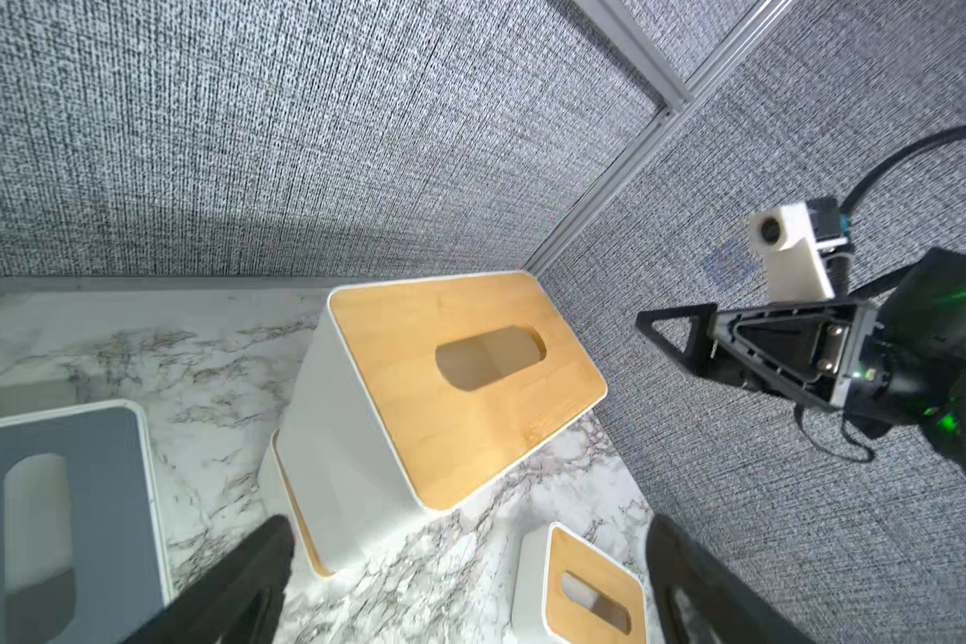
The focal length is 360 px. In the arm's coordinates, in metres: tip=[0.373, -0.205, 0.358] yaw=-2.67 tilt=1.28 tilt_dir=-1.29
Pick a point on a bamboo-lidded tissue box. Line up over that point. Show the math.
Bamboo-lidded tissue box: pixel (448, 370)
Where the gripper would land: (248, 642)
Error right in the picture ≈ 0.029 m
Error up in the picture ≈ 0.101 m
Picture right, in the arm's axes = (cos(yaw), sin(yaw)) = (cos(-2.67), sin(-2.67)) = (-0.891, -0.454)
Picture up, in the arm's axes = (-sin(yaw), cos(yaw)) = (0.454, -0.891)
Move = error right · picture right + error up · picture up = 0.029 · (-0.891, -0.454) + 0.101 · (0.454, -0.891) = (0.020, -0.103) m
Target = tip + move = (0.373, -0.205) + (0.020, -0.103) = (0.393, -0.308) m
Length of the move = √(0.020² + (-0.103)²) = 0.105 m
Already lined up (within 0.02 m)? 0.105 ≥ 0.02, so no
